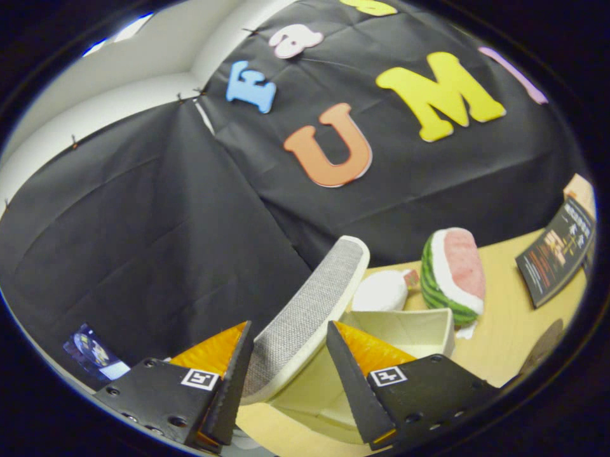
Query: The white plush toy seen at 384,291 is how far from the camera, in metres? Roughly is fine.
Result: 0.45 metres
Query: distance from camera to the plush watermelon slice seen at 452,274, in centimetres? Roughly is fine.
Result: 32 centimetres
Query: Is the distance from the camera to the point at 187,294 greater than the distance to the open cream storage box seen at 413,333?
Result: yes
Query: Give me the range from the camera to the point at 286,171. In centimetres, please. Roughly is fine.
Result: 87 centimetres
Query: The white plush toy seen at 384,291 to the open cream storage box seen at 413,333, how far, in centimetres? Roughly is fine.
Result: 16 centimetres
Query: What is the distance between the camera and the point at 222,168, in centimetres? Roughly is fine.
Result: 88 centimetres
